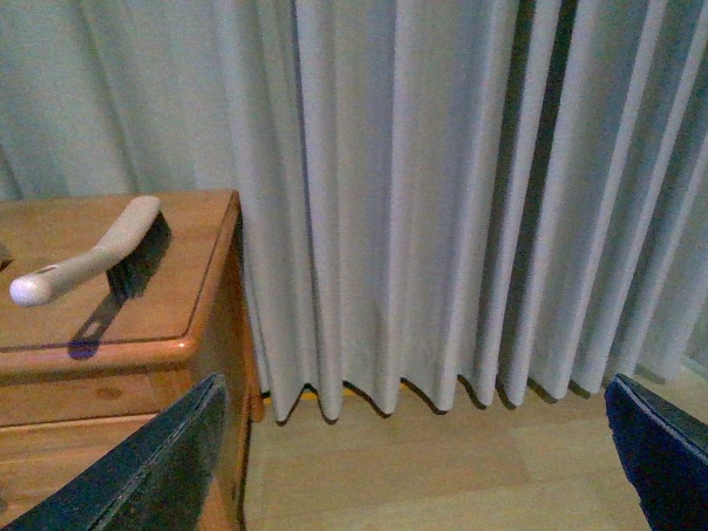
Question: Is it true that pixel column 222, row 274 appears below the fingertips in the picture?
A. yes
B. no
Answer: B. no

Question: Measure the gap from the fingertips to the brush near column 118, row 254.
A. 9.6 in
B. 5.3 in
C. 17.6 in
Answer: C. 17.6 in

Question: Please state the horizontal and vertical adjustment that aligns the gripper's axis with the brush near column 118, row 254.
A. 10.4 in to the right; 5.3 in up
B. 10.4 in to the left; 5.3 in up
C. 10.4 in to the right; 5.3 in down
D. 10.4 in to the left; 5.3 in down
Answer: D. 10.4 in to the left; 5.3 in down

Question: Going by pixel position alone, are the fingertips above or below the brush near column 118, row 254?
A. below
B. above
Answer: A. below

